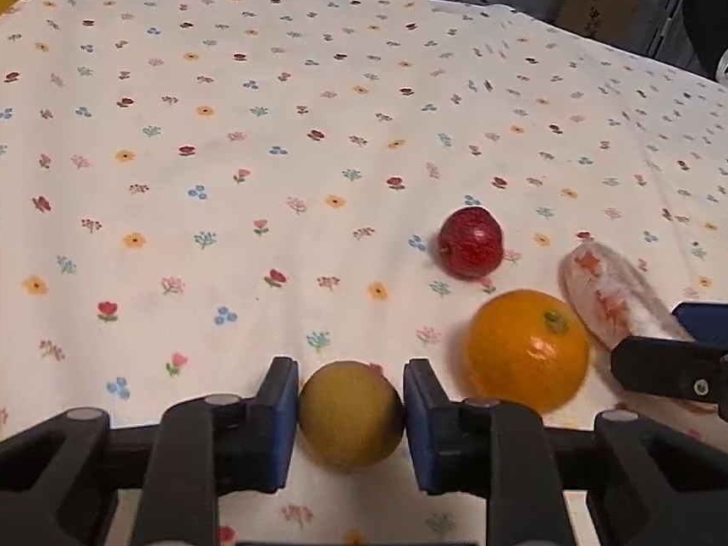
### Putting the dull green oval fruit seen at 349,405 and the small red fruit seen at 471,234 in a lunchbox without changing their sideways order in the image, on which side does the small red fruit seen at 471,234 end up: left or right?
right

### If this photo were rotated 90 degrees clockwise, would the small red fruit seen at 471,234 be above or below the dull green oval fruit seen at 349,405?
below

